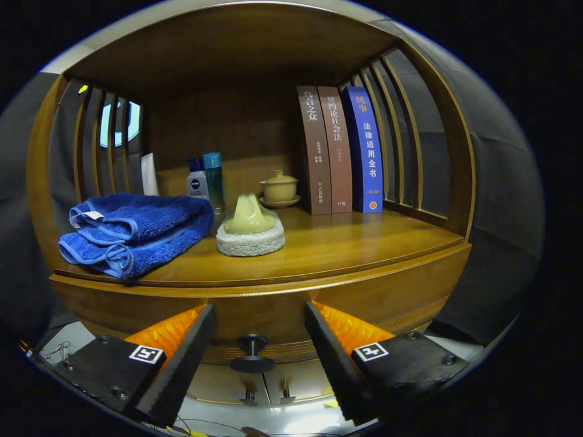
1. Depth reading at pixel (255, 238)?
Pixel (255, 238) sits about 18.2 cm away.
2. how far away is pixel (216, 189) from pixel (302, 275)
~31.3 cm
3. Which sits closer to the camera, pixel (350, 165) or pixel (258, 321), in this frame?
Pixel (258, 321) is nearer the lens.
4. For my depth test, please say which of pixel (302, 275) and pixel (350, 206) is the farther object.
Pixel (350, 206) is further away.
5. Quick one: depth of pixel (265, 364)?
Depth: 9.8 cm.
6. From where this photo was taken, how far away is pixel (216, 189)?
About 38.7 cm.
